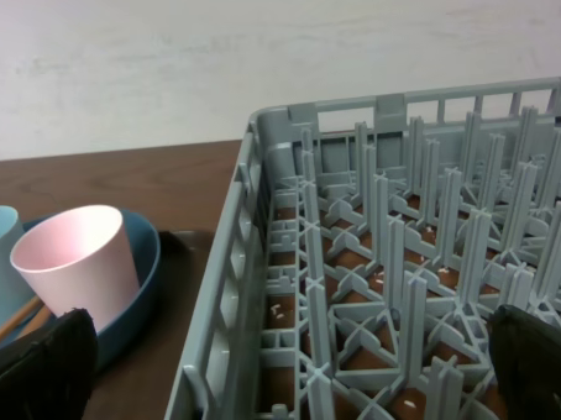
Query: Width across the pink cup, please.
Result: The span of the pink cup from edge to edge is 7 cm.
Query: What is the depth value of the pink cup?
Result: The pink cup sits 26 cm from the camera.
